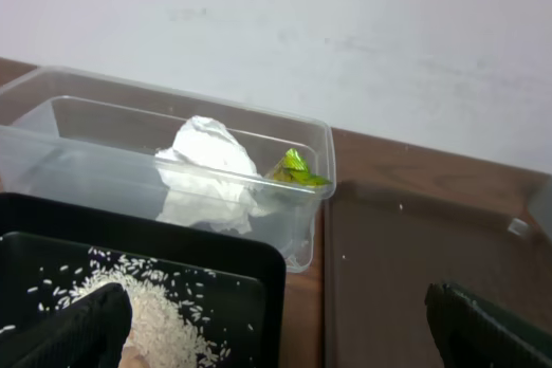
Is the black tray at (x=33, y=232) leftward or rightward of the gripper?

left

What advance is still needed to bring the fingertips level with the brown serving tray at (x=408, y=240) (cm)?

26.8

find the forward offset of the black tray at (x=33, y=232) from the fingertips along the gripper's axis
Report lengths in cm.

19.4

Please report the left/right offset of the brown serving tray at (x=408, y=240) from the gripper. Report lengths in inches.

right: 6.3

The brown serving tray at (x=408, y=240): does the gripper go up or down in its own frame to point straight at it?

down

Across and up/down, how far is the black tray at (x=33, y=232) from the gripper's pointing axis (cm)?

left: 22.9; down: 11.4

